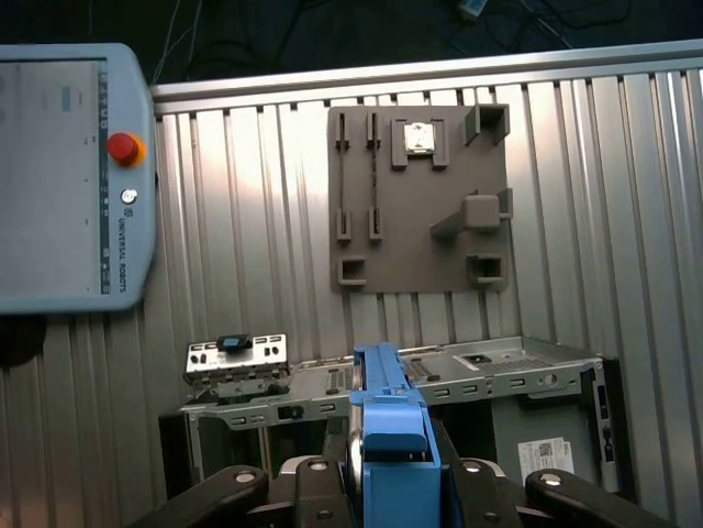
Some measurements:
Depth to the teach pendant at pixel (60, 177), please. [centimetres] 47.4 centimetres.
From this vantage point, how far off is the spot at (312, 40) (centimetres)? 135.2 centimetres.
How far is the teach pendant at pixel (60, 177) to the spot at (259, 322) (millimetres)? 270 millimetres.
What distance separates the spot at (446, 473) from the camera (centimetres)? 11.2 centimetres.
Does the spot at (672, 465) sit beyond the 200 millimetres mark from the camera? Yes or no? Yes.
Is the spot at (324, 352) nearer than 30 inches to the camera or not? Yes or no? Yes.
